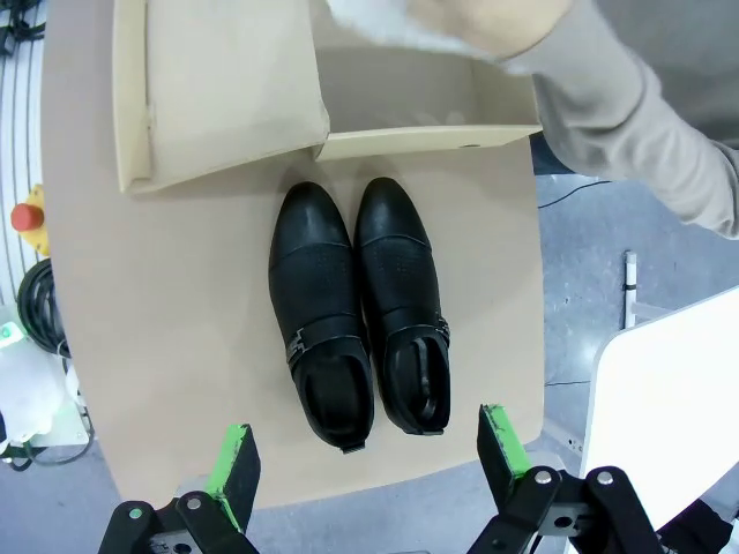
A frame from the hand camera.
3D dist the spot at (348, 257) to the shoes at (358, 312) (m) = 0.055
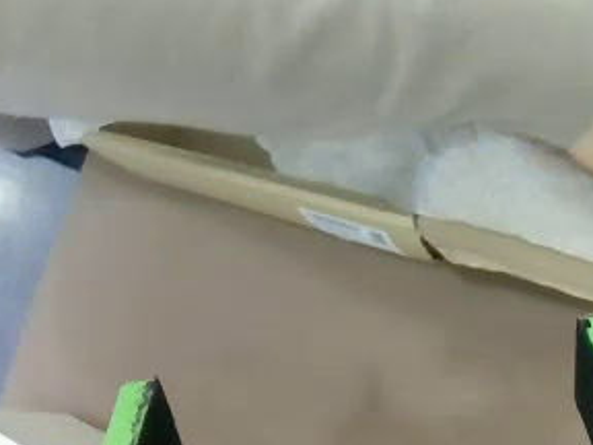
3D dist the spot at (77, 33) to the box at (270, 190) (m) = 0.128
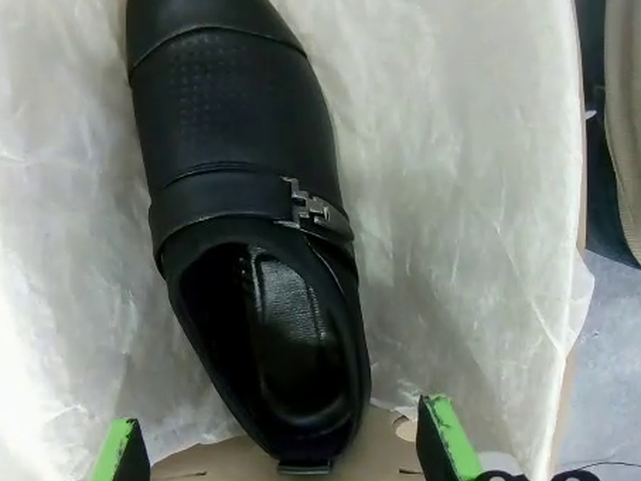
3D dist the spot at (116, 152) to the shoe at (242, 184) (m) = 0.069
